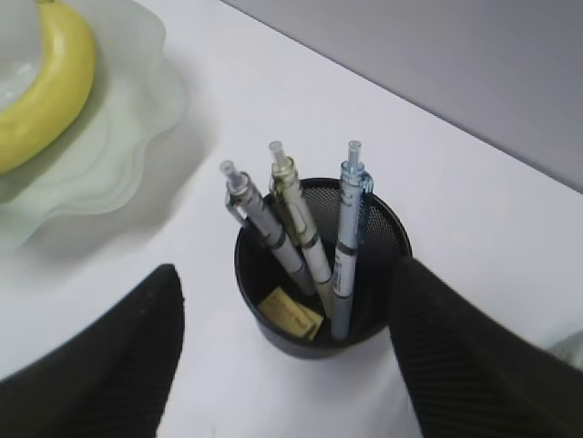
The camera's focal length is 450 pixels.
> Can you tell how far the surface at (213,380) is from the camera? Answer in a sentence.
That's 26.8 cm.
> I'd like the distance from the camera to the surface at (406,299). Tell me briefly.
Maybe 10.8 cm.
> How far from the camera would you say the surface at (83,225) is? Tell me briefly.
Approximately 29.9 cm.
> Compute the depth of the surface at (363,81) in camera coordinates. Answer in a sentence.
It's roughly 35.2 cm from the lens.
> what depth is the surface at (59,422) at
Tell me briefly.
5.8 cm from the camera.
